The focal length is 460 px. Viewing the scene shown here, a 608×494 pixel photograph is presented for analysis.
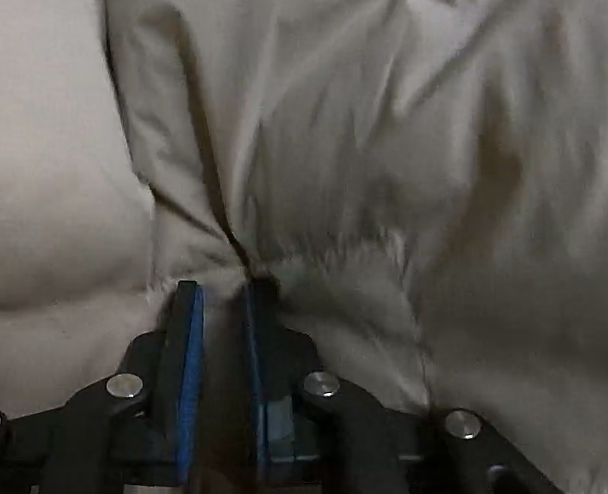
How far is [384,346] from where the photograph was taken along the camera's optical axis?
9.5cm

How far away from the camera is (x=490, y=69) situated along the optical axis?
0.08m

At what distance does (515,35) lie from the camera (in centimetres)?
7.8

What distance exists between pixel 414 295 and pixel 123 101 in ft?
0.30

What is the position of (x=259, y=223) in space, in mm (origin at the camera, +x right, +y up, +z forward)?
(-11, 6, 111)

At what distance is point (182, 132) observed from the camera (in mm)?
113

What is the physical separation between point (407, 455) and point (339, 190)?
56mm

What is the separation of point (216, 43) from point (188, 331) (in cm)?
6.8

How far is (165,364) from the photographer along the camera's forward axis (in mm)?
85

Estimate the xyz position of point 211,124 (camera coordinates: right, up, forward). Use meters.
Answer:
(-0.022, 0.030, 0.107)

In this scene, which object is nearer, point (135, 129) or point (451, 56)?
point (451, 56)

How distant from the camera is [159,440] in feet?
0.23

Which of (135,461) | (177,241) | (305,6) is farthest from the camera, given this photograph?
(177,241)

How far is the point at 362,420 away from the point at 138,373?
42 millimetres

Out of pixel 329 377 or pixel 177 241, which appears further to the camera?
pixel 177 241

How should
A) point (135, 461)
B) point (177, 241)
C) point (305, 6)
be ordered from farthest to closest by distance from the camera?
1. point (177, 241)
2. point (305, 6)
3. point (135, 461)

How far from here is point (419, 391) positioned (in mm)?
89

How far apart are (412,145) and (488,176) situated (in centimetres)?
1.6

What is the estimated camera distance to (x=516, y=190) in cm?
7.9

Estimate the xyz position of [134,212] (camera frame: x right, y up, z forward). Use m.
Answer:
(-0.043, 0.008, 0.112)

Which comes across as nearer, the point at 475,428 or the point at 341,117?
the point at 475,428

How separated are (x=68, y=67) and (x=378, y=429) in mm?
116

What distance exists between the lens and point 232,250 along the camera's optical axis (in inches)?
4.71
